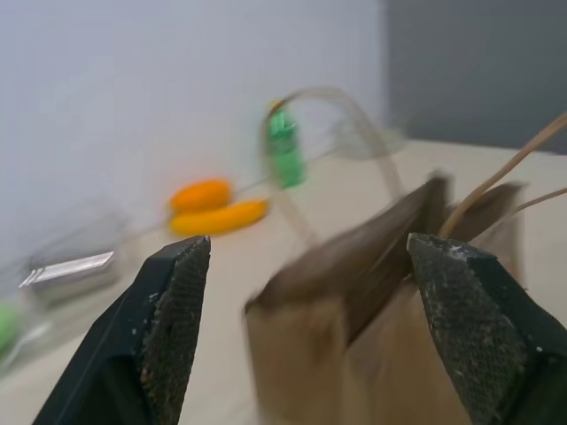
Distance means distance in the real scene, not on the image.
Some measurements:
- how far between the spot at pixel [194, 300] and the spot at pixel [387, 98]
- ~93.8 centimeters
- So how far away from us is the spot at pixel [194, 300] in this picture?
- ~8.5 centimeters
- Camera distance of the spot at pixel [58, 251]?
- ~50.1 centimeters
- Check if the spot at pixel [507, 362] is closer to camera than the spot at pixel [441, 294]. Yes or no?
- yes
- Please identify which of the spot at pixel [462, 335] and the spot at pixel [387, 98] is nearest the camera.
- the spot at pixel [462, 335]
